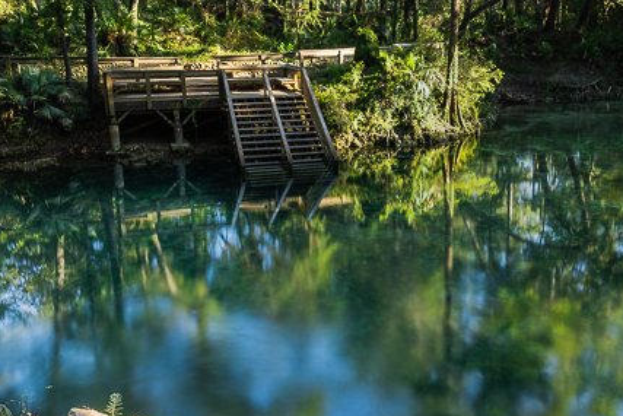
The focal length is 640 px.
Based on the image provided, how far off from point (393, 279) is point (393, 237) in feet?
7.19

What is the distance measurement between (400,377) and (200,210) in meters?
8.49

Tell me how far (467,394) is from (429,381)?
0.51 m

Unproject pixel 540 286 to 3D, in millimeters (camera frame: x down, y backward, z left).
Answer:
(1276, -10120, -3754)

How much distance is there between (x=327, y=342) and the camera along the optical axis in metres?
8.51

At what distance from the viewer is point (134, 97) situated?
18.6 meters

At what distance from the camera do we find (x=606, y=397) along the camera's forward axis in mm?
6802

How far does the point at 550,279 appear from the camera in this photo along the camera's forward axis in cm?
1039

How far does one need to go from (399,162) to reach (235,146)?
5121 millimetres

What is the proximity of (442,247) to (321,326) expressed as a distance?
406 cm

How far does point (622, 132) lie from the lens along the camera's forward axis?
24195mm

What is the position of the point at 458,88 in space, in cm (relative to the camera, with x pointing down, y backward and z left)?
(-446, -2331, -556)

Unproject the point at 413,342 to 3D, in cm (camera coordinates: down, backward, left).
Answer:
(176, -838, -138)

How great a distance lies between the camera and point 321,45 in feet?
88.5

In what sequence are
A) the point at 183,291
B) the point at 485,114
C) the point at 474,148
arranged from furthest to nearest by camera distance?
the point at 485,114 > the point at 474,148 > the point at 183,291

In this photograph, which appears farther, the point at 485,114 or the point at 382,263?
the point at 485,114

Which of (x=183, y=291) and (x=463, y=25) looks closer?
(x=183, y=291)

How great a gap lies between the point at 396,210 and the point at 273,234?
3.12 meters

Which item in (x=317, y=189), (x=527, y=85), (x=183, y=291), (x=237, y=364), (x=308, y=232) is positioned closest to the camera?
(x=237, y=364)

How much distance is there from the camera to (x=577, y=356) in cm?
771

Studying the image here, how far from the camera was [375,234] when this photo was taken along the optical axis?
1297 cm

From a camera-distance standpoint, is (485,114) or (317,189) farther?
(485,114)

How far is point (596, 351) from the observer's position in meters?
7.81
